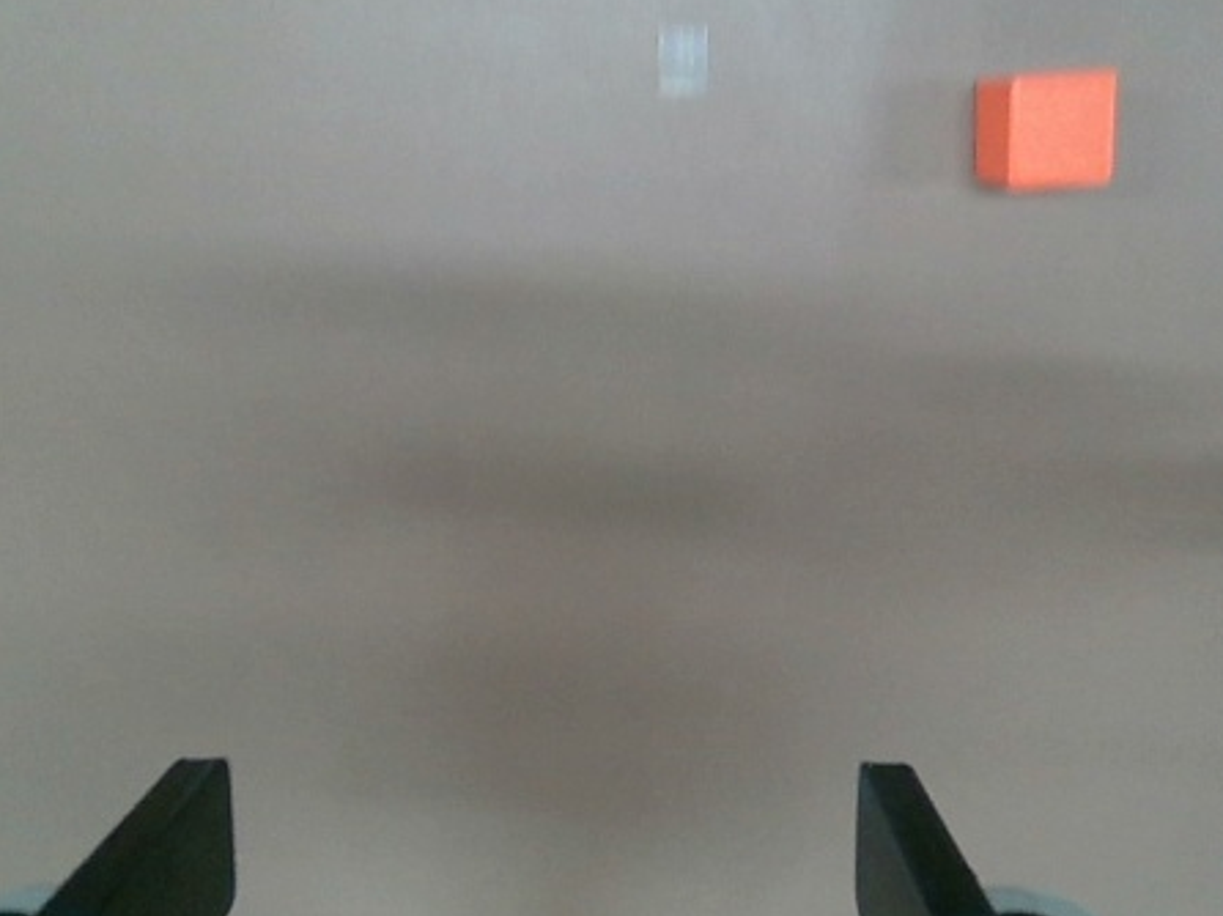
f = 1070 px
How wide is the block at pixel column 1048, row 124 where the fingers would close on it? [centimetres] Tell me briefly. Looks like 6.1 cm.
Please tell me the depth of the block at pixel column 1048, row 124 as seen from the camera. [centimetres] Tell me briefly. Close to 48.7 cm.
